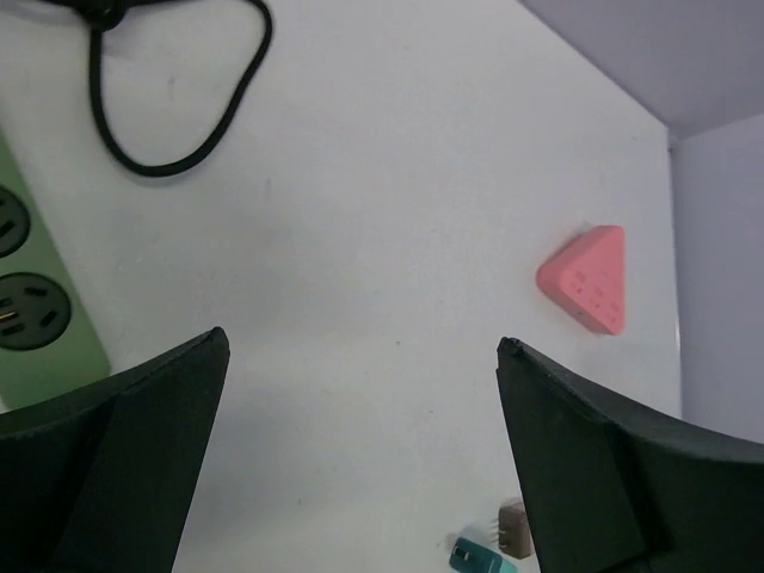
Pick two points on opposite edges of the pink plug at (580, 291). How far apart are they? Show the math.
Real size ≈ 10.2 cm
Opposite edges: (580, 236), (580, 322)
Size in the image = 322 - 236 = 86 px
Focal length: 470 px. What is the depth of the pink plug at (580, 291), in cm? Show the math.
Depth = focal length · real size / size in the image = 470 · 10.2 / 86 = 55.7 cm
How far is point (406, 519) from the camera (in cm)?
38.4
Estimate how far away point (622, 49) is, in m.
0.634
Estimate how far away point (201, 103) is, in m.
0.306
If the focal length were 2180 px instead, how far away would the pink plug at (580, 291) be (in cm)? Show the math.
Depth = focal length · real size / size in the image = 2180 · 10.2 / 86 = 258.6 cm
